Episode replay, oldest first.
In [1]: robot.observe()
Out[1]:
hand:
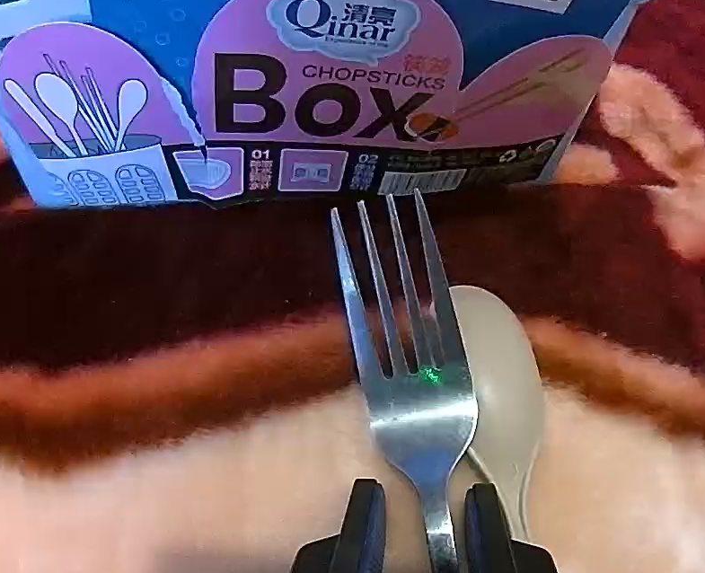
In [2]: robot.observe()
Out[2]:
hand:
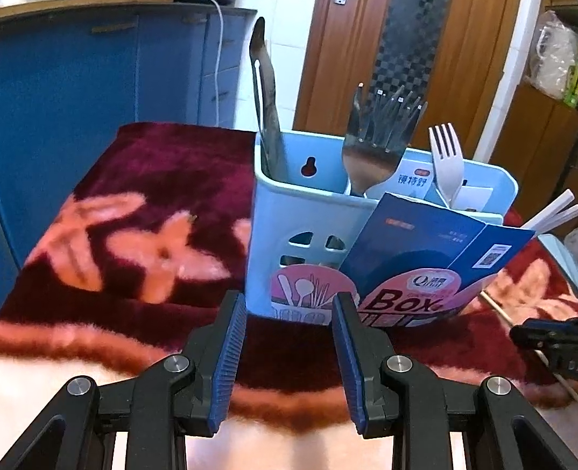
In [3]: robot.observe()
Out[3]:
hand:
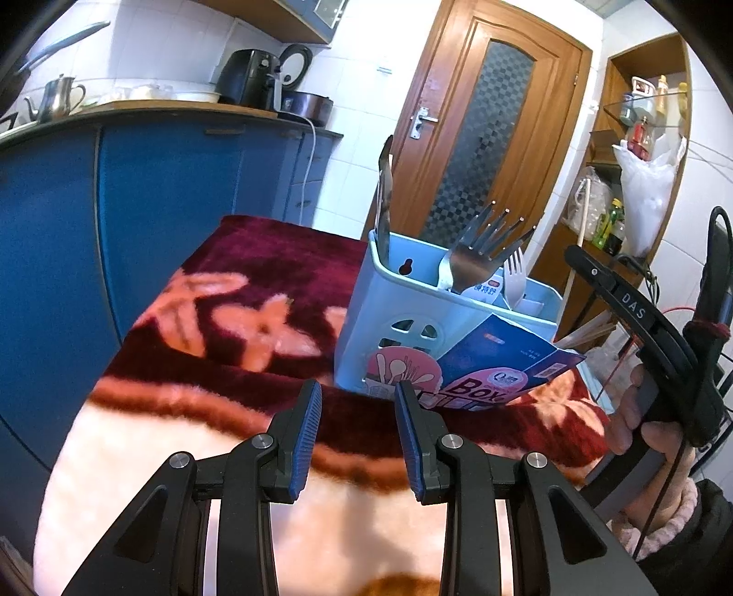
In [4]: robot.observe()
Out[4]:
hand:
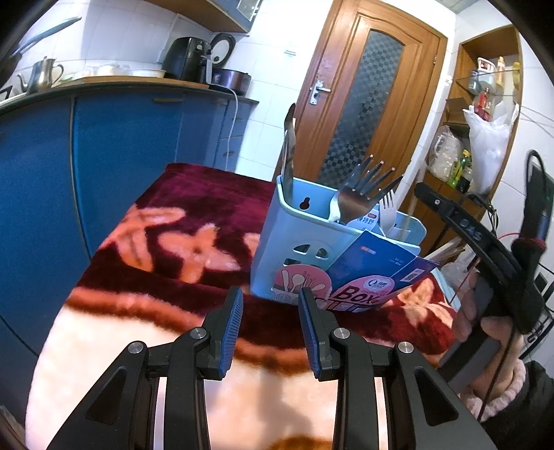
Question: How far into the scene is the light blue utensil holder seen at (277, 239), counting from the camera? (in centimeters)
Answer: around 17.3 cm

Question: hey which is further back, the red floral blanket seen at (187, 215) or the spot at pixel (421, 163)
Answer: the spot at pixel (421, 163)

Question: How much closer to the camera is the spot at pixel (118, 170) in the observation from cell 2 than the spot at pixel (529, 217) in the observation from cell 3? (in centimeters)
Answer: 90.0 cm

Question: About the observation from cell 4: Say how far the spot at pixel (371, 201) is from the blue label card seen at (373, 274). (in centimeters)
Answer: around 7.0 cm

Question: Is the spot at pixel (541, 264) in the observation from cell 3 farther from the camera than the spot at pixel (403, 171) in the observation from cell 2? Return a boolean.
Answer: true

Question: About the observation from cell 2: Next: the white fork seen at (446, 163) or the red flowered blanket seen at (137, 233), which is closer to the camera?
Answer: the white fork

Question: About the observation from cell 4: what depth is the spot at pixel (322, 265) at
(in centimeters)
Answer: around 17.9 cm

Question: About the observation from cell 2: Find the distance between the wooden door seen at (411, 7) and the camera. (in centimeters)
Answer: around 106.6 cm

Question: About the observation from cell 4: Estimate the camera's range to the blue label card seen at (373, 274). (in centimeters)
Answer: around 17.1 cm

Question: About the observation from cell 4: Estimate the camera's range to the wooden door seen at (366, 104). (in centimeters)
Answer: around 110.0 cm

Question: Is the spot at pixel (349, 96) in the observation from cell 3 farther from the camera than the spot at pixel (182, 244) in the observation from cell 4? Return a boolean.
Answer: true

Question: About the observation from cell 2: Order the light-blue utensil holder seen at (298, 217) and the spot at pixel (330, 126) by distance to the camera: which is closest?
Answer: the light-blue utensil holder seen at (298, 217)

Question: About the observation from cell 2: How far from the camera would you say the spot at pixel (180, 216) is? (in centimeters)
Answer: around 29.3 cm

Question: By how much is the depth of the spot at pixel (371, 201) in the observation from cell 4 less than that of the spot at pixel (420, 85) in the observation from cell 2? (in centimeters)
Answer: 112.0 cm

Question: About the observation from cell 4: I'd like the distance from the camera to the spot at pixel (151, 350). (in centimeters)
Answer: around 6.6 cm

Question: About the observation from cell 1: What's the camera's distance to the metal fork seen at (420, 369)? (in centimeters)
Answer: around 12.9 cm

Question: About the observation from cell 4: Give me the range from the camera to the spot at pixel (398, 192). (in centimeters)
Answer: around 131.9 cm

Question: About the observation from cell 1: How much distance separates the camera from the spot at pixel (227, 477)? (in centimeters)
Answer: around 11.8 cm

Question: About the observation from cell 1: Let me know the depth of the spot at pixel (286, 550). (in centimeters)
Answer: around 11.0 cm

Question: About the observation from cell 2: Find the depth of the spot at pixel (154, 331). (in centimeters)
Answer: around 19.6 cm

